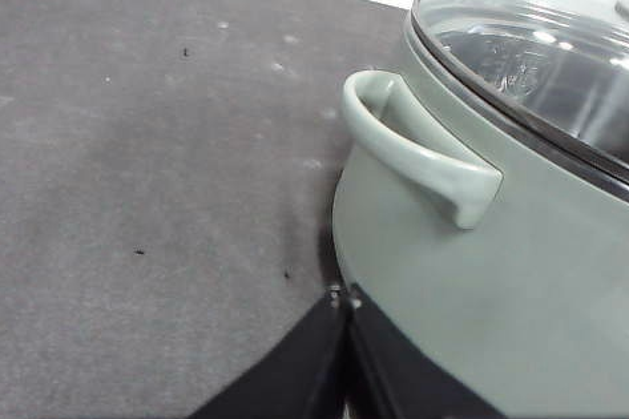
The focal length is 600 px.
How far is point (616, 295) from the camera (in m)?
0.19
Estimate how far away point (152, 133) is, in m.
0.38
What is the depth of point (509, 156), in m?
0.20
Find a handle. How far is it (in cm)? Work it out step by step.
Pixel: (448, 170)
Edge pixels: (347, 79), (484, 211)
Size in pixels = sqrt((484 - 347)^2 + (211 - 79)^2) = 190 px
Real size ≈ 6.9 cm
Distance = focal length * real size / size in pixels = 600 * 6.9 / 190 = 21.8 cm
